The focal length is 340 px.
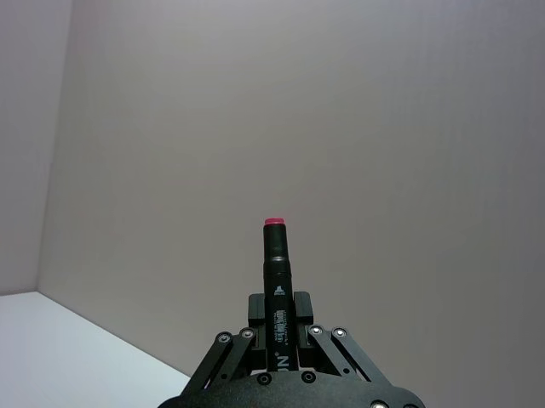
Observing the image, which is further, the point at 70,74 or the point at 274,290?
the point at 70,74

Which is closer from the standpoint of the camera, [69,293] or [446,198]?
[446,198]

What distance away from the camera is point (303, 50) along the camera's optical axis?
399mm

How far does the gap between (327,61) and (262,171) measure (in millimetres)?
150

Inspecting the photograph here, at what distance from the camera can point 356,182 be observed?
360 mm

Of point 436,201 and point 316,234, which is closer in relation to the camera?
point 436,201

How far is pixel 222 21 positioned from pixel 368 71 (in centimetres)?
23.6

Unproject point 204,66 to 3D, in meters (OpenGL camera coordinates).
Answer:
(-0.096, 0.200, -0.484)

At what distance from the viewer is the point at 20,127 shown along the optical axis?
0.603 metres

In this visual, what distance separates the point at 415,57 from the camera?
1.075 feet

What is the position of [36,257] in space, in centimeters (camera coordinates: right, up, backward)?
(-47.9, -10.8, -67.9)

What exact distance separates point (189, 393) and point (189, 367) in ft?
1.429

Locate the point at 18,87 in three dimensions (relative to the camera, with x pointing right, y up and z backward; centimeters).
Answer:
(-44.6, 20.8, -58.7)

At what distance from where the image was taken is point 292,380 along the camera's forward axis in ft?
0.326

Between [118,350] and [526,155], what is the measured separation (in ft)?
1.866

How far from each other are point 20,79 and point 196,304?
50.7 centimetres

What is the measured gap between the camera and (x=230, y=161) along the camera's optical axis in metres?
0.457

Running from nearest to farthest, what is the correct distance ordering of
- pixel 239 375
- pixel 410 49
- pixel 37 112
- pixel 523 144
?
1. pixel 239 375
2. pixel 523 144
3. pixel 410 49
4. pixel 37 112

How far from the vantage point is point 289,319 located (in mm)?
146

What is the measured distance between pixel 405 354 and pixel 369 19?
1.140ft

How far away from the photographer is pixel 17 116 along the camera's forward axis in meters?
0.595

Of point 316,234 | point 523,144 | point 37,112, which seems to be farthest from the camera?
point 37,112

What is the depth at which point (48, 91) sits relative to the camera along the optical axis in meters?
0.633
